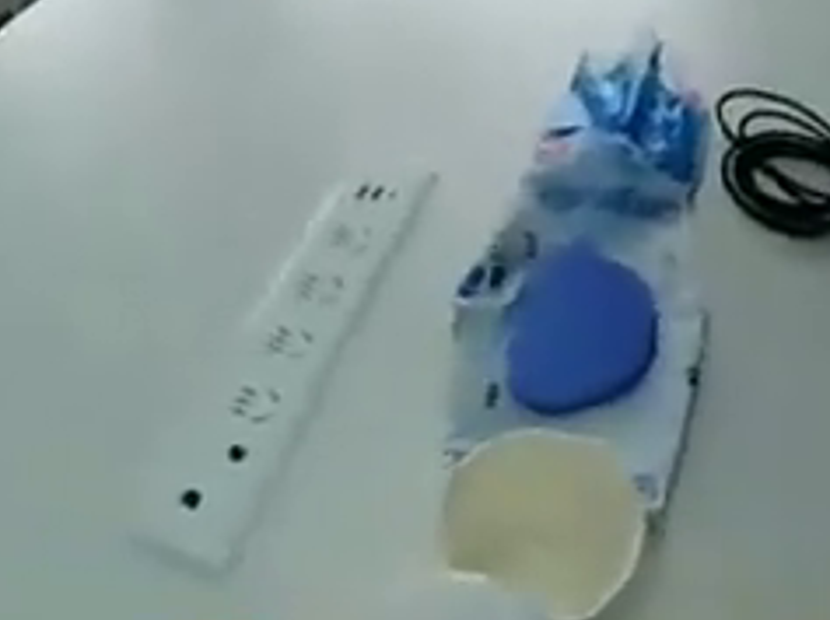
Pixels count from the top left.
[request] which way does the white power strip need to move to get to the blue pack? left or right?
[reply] right
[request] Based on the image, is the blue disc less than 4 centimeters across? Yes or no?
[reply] no
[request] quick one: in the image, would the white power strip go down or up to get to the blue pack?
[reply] up
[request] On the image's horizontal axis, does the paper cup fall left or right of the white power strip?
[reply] right
